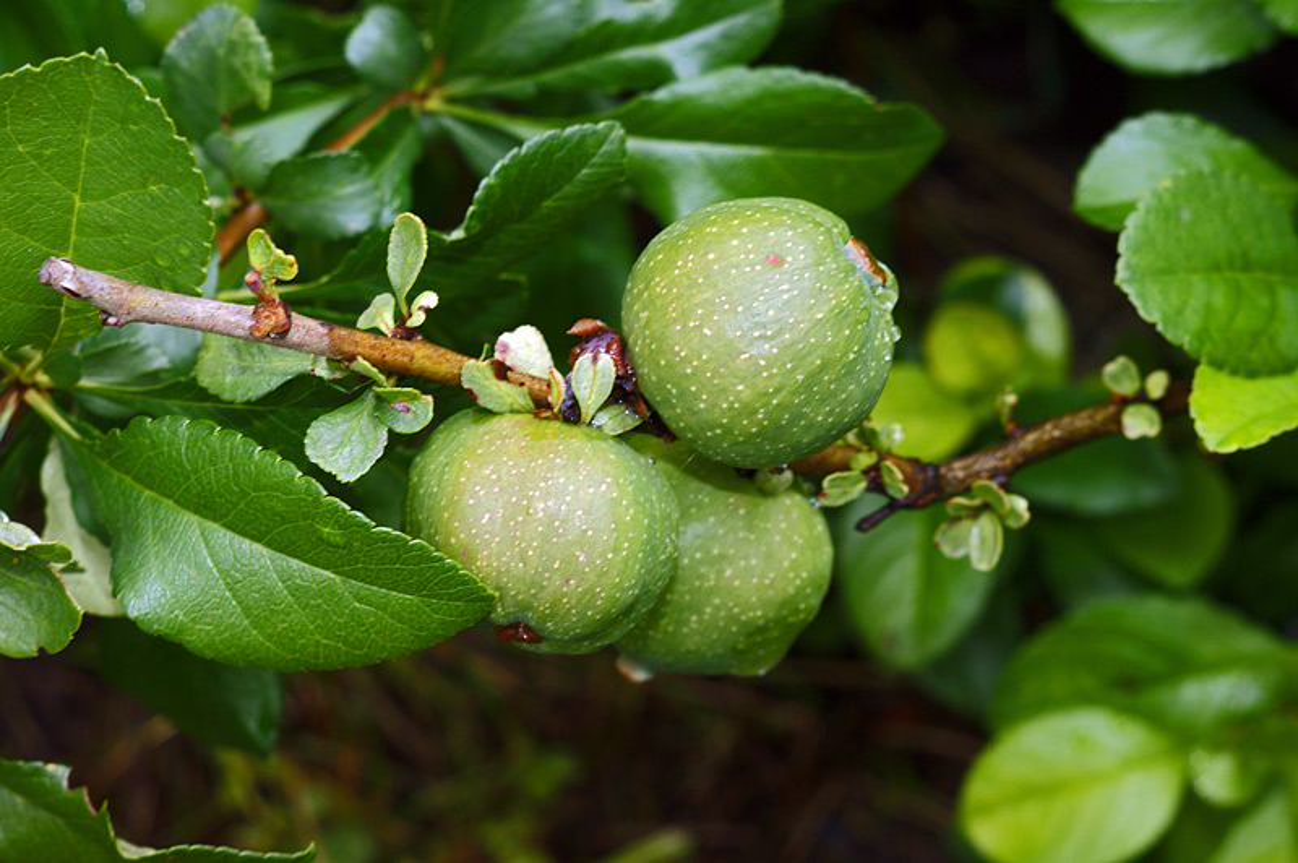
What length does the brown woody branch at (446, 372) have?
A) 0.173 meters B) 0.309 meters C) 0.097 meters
A
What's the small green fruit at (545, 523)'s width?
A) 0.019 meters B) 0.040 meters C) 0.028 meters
B
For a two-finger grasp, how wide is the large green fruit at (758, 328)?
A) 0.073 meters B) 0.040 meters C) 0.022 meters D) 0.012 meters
B
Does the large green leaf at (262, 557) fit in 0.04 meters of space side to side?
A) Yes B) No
A
